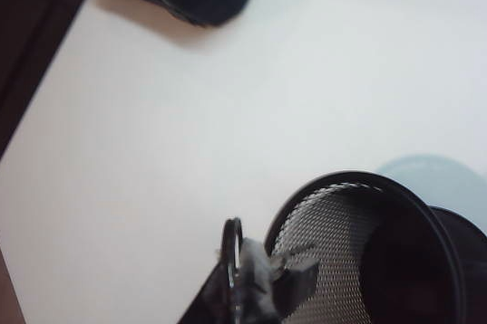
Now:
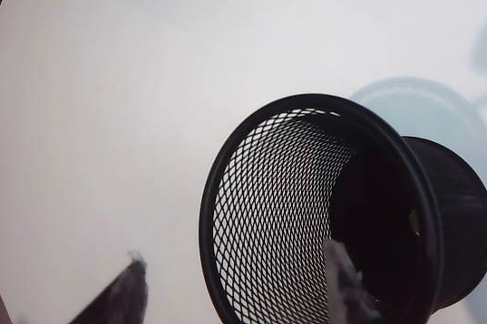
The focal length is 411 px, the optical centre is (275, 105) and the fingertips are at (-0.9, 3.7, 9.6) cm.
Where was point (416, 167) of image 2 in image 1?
[447, 243]
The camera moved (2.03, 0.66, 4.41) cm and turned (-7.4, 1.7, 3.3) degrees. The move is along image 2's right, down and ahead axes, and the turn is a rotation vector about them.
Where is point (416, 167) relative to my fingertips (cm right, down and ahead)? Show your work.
In image 1: (447, 243)
Lens distortion: too large to triangulate
Depth: about 11.6 cm
Right of the camera = (x - centre x) * depth / focal length = (416 - 275) * 11.6 / 411 = 4.0 cm
Down from the camera = (y - centre y) * depth / focal length = (167 - 105) * 11.6 / 411 = 1.7 cm
From the fingertips = (right, down, depth) - fingertips = (4.0, 1.7, 11.6) - (-0.9, 3.7, 9.6) = (4.9, -2.0, 2.0) cm
Is that point where the fingertips would close? no
